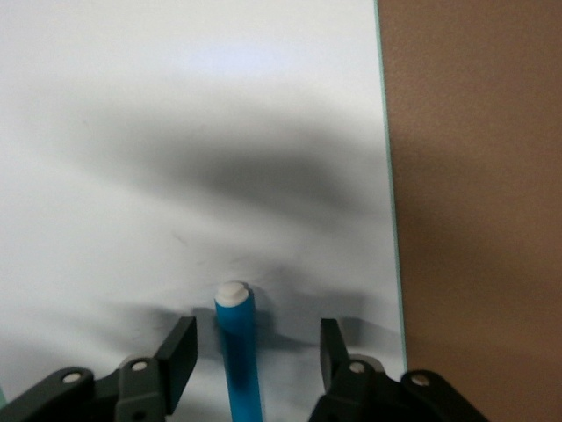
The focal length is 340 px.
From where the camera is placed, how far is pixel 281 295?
163 millimetres

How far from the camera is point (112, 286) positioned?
16.4 centimetres

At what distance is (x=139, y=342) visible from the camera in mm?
171

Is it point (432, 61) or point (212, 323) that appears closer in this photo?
point (432, 61)

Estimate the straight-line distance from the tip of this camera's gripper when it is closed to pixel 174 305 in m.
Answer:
0.045

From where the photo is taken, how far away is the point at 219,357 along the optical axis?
6.77 inches

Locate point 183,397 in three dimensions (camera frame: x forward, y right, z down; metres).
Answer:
(0.179, -0.053, 0.098)

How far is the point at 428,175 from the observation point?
150 mm

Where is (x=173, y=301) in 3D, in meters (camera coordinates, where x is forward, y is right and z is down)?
(0.165, -0.053, 0.043)

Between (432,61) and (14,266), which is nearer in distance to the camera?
(432,61)

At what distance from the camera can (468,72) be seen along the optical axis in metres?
0.139

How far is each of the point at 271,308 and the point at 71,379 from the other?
0.280ft

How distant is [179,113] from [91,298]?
10.0cm

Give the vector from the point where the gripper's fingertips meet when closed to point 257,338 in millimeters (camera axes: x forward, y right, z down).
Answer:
(5, -2, 3)

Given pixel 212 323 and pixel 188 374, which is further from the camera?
pixel 212 323

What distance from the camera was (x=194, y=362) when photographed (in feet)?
0.508

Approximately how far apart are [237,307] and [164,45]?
0.114 m

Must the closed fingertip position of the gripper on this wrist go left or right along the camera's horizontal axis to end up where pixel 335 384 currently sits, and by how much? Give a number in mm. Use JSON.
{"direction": "right", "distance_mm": 27}

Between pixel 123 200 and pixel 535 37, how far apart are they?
186 mm

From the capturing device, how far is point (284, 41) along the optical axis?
0.137 metres

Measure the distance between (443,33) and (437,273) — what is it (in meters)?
0.104

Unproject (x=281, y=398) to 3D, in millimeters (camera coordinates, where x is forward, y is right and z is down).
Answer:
(177, -1, 98)

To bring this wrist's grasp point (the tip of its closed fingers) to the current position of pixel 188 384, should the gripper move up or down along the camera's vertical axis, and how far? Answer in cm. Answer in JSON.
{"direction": "down", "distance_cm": 3.0}

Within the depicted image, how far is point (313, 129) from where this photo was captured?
0.144 m

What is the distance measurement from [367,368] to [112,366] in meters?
0.135
